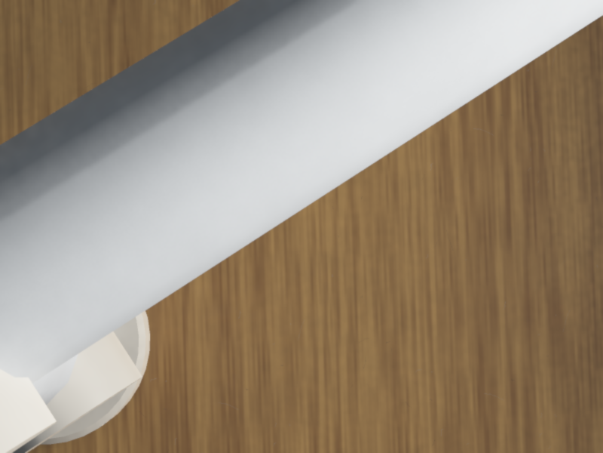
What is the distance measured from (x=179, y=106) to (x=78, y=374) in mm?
364

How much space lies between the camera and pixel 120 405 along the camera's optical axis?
93.1 cm

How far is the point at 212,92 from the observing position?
48.8 cm

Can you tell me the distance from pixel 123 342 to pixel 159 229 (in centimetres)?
45.7

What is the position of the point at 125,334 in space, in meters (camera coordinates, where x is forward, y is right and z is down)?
(0.930, -0.115, 0.071)

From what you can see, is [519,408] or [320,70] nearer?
[320,70]

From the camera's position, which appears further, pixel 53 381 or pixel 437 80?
pixel 53 381

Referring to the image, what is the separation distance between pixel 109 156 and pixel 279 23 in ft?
0.251

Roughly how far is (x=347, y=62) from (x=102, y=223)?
102 millimetres

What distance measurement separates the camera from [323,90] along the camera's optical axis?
0.494m

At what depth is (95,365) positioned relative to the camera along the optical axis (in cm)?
82.5

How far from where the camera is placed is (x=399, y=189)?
3.180 feet

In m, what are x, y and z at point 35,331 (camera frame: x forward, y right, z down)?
(0.478, -0.089, 0.035)

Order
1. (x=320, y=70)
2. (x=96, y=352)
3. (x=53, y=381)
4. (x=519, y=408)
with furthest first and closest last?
(x=519, y=408) > (x=96, y=352) > (x=53, y=381) > (x=320, y=70)

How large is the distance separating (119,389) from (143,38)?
0.266m

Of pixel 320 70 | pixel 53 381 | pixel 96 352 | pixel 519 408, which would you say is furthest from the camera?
pixel 519 408

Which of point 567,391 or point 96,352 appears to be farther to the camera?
point 567,391

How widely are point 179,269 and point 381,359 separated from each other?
0.483 m

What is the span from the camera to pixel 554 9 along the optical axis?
0.524 m

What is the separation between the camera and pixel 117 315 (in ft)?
1.630

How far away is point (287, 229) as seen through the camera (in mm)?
968

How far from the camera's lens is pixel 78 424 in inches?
36.50

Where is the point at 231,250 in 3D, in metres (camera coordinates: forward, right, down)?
(0.514, -0.025, 0.009)
